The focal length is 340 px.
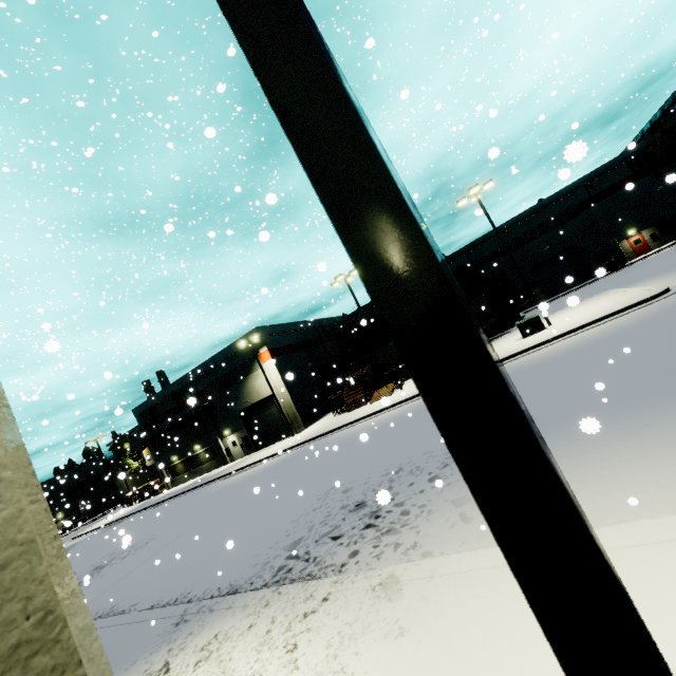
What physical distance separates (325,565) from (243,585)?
241 centimetres

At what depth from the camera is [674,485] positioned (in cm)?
461

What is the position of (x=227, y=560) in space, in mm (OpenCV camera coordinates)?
(-3240, 6527, 9922)

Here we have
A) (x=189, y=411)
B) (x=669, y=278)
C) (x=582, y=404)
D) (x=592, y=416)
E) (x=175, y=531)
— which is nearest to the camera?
(x=592, y=416)

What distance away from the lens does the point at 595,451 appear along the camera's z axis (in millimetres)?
6273

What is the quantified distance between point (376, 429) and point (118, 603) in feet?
39.2

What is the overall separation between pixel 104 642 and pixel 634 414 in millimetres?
12797

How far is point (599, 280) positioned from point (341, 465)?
37.8 m

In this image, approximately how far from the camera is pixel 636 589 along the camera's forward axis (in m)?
3.24

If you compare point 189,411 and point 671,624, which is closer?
point 671,624

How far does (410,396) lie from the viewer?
68.1ft

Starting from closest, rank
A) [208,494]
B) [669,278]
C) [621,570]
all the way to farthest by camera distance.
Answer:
1. [621,570]
2. [669,278]
3. [208,494]

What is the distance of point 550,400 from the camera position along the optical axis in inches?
385

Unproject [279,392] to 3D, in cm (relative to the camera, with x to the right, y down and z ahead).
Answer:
(-566, 525, 3262)

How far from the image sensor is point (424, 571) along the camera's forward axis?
4879 mm

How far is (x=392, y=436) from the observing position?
14.6 metres

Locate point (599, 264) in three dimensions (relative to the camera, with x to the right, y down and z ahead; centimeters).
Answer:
(2999, -842, 3878)

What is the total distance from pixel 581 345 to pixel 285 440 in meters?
23.8

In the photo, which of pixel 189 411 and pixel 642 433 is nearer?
pixel 642 433

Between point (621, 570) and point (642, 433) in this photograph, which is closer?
point (621, 570)

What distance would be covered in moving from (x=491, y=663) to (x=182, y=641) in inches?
232

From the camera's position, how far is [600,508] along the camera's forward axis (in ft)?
15.9

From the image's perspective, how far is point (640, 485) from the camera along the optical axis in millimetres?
4902
